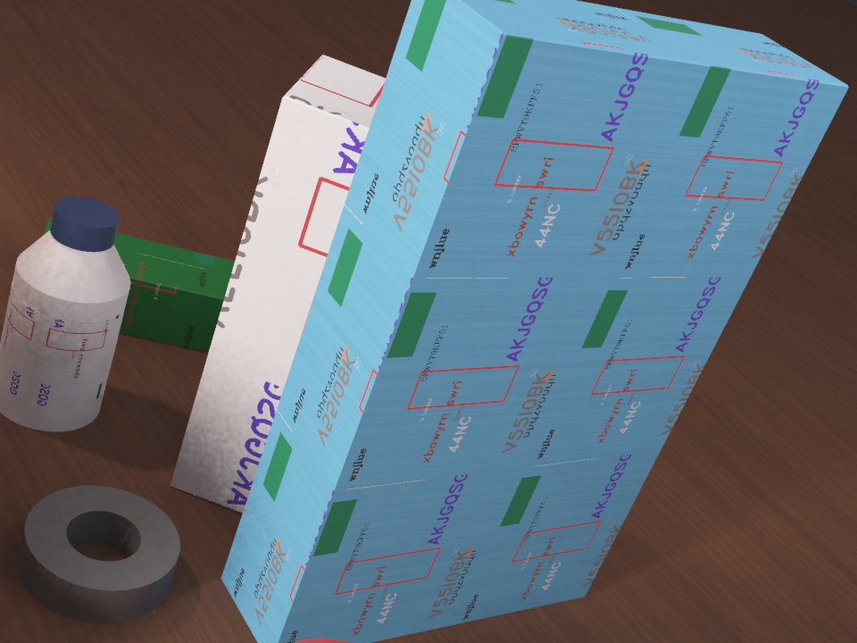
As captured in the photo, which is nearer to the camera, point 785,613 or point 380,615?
point 380,615

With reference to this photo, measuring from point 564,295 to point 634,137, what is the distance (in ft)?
0.23

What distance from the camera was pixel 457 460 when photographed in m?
0.51

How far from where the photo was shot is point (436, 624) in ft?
1.90

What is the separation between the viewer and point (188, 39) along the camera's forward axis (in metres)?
1.16

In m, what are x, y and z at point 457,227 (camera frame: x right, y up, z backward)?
(0.010, 0.033, -0.436)

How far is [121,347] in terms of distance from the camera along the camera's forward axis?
2.280ft

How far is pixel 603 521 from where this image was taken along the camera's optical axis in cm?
60.5

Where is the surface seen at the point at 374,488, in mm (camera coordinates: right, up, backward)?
(-22, -67, -496)

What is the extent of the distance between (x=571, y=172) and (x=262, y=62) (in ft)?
2.56

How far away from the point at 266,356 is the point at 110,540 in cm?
10.8

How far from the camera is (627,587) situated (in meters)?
0.66

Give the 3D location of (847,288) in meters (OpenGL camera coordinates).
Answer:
(0.398, 0.032, -1.175)

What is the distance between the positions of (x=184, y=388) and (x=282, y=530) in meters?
0.19

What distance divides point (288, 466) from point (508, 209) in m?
0.15

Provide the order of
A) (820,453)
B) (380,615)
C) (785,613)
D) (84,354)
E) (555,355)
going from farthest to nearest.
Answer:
(820,453) → (785,613) → (84,354) → (380,615) → (555,355)

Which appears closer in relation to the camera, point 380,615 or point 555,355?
point 555,355

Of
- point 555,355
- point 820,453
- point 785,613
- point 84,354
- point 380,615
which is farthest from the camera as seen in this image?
point 820,453

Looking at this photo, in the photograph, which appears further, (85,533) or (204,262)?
(204,262)

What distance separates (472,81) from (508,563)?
0.854 feet

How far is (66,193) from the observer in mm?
828

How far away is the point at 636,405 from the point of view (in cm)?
56.1

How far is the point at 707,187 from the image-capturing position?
49.6 cm
